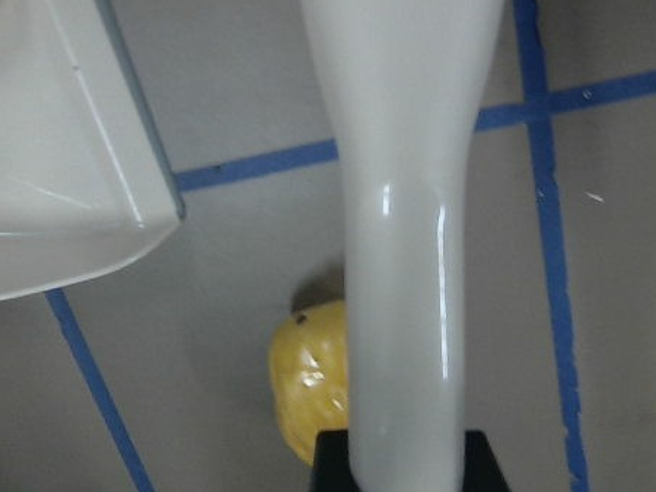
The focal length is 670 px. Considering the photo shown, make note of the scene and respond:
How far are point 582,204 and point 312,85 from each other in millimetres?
128

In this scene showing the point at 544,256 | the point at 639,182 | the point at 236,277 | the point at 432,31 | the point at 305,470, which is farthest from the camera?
the point at 305,470

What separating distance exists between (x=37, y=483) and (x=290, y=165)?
9.95 inches

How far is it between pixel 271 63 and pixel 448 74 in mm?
178

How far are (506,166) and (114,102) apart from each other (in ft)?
0.55

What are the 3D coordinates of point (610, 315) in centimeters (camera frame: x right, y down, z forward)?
(13.3, 3.3, 31.3)

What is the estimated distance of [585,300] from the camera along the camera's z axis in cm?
31.1

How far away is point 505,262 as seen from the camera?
306 millimetres

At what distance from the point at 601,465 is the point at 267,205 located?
8.81 inches

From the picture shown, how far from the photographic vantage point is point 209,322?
0.34 meters

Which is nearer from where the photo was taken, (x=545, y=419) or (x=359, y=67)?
(x=359, y=67)

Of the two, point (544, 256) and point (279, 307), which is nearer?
point (544, 256)

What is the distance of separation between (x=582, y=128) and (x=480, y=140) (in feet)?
0.14

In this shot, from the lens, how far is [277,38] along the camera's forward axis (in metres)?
0.27

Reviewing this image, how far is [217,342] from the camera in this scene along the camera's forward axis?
342 millimetres

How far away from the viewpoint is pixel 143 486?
15.50 inches

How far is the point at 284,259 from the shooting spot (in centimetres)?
31.7

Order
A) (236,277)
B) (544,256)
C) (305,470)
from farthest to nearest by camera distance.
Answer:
(305,470) → (236,277) → (544,256)

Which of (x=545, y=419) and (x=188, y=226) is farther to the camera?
(x=545, y=419)

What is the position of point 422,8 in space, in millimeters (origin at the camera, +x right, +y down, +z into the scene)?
(15, -38, 105)

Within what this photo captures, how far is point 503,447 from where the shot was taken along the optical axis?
1.167 ft

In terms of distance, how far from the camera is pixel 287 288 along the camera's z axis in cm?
32.4

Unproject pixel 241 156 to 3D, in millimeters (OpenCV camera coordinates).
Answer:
(-38, -39, 296)
